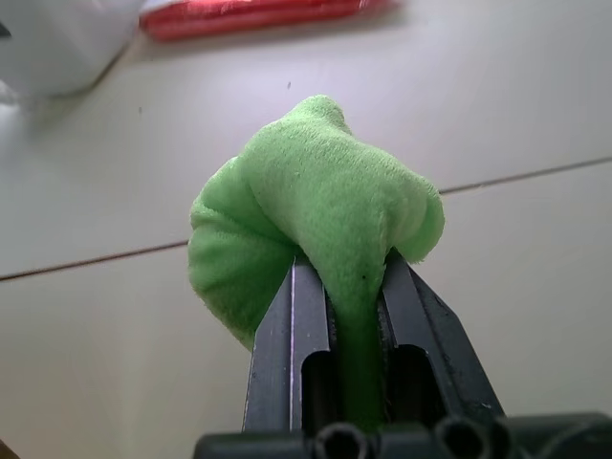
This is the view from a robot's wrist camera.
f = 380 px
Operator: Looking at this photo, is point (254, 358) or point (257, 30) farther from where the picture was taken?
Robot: point (257, 30)
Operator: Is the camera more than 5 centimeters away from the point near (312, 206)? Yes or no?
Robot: yes
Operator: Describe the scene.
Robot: A dark gripper pinches a soft, bright green cloth above a pale tiled surface with thin dark seams. Near the top edge there is a shiny red item, and a white object sits in the upper left corner.
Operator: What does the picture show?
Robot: A gripper holding a crumpled green cloth over a light tiled surface.
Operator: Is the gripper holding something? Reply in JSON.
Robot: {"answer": "yes"}
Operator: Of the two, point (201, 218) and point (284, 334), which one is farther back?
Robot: point (201, 218)
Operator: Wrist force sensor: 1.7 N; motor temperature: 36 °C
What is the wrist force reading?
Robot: 1.7 N
